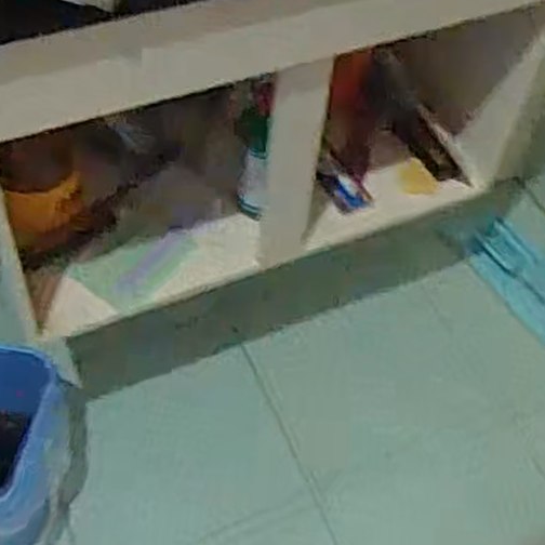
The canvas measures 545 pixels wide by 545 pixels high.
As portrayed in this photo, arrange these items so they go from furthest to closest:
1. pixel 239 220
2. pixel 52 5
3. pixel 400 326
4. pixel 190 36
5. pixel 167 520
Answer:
pixel 400 326
pixel 167 520
pixel 239 220
pixel 190 36
pixel 52 5

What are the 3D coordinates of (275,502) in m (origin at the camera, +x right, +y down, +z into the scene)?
(0.004, 0.294, 1.127)

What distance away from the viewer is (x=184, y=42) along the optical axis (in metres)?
0.607

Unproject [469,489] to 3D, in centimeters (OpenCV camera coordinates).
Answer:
(26.4, 28.6, 115.1)

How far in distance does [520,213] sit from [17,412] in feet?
2.837

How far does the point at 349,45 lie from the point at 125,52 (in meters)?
0.201

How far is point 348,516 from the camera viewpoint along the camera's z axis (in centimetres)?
113.5

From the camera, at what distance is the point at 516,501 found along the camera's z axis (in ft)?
3.760

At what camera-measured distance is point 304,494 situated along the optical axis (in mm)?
1136

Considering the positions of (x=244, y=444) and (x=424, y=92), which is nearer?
(x=424, y=92)

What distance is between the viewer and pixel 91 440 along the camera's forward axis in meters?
1.107

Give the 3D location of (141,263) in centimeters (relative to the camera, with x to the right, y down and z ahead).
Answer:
(-14.3, -1.1, 92.6)

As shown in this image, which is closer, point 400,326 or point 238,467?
point 238,467

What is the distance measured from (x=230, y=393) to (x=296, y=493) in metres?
0.157

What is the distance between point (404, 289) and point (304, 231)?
37.9 centimetres

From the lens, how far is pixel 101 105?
62.6 cm

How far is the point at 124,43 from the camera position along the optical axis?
58.5 centimetres

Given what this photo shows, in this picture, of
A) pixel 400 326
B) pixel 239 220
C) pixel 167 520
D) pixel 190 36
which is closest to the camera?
pixel 190 36

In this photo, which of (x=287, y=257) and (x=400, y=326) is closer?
(x=287, y=257)

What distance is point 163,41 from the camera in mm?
598

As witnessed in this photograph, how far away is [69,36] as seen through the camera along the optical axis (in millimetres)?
556

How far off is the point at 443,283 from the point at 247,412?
0.374 m

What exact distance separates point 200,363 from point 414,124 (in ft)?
1.497
